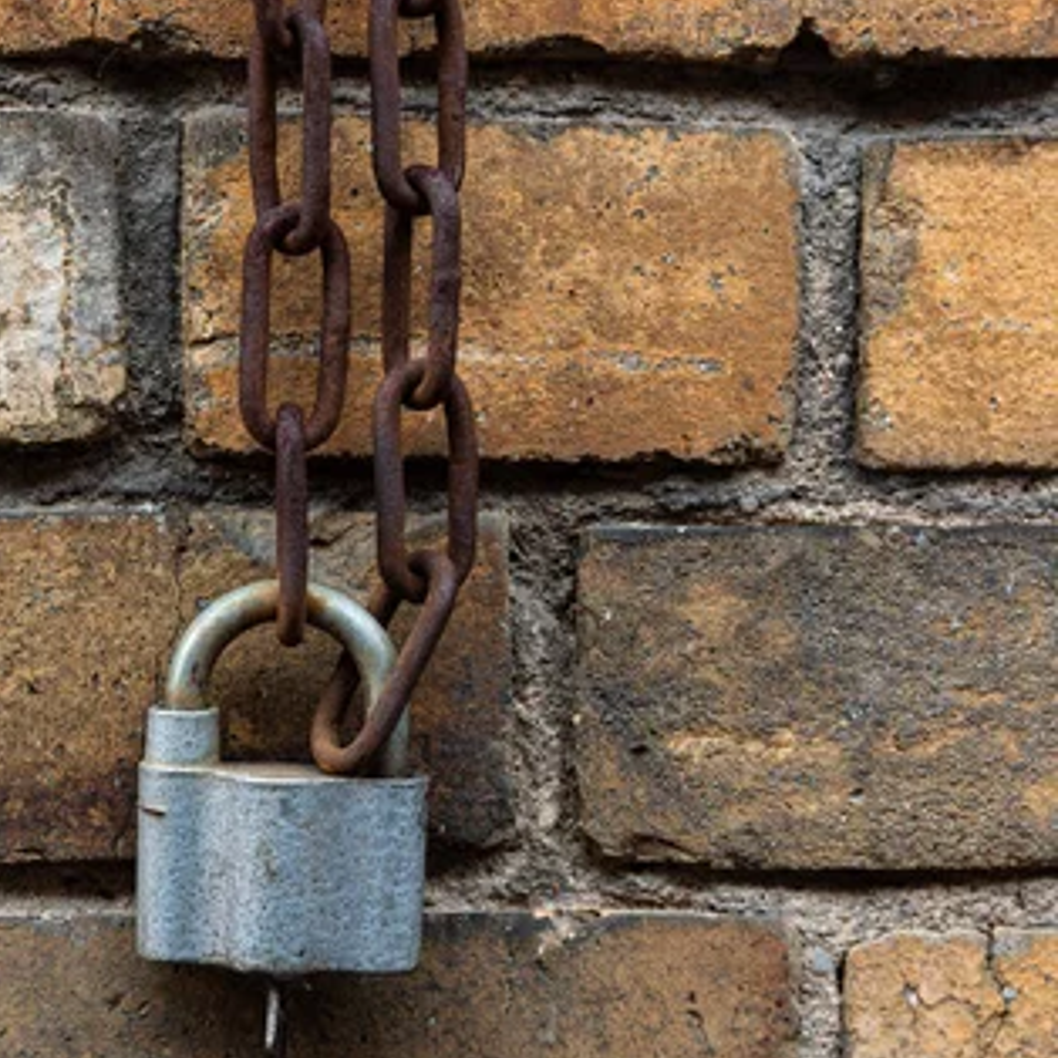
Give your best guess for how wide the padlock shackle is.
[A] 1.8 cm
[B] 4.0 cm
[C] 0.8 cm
B
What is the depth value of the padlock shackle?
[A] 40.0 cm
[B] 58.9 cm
B
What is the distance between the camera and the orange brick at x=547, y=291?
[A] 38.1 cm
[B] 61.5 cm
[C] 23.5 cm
B
